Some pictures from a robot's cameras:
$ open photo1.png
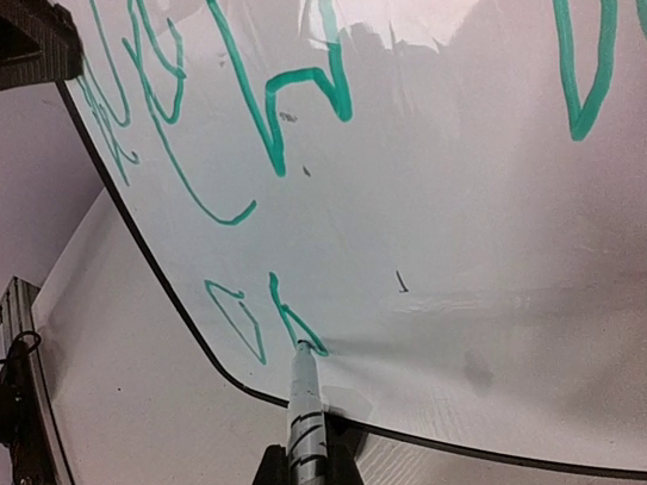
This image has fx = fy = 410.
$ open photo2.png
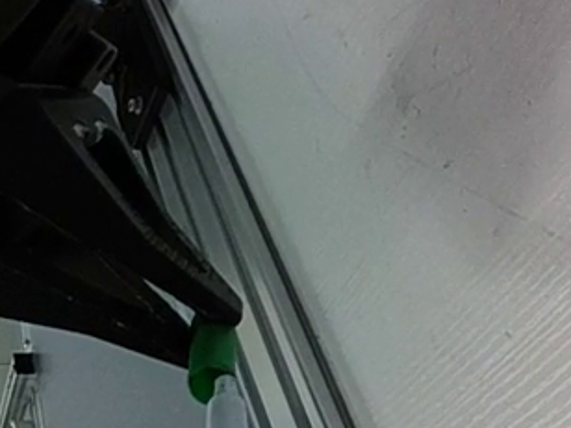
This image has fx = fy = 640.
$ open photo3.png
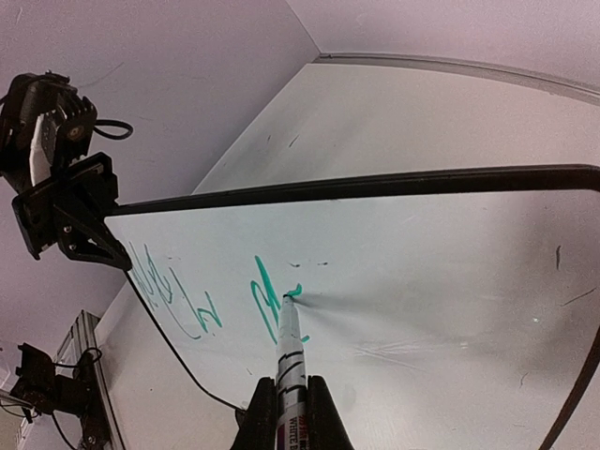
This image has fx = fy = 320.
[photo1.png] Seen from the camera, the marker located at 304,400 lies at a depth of 11 centimetres.
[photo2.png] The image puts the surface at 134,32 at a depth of 48 centimetres.
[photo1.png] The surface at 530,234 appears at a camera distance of 8 centimetres.
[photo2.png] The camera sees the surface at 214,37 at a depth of 41 centimetres.
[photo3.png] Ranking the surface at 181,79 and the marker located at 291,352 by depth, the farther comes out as the surface at 181,79.
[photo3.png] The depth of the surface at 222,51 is 52 centimetres.
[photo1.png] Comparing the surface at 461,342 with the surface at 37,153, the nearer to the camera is the surface at 461,342.
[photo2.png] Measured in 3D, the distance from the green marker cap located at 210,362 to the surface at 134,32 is 39 centimetres.
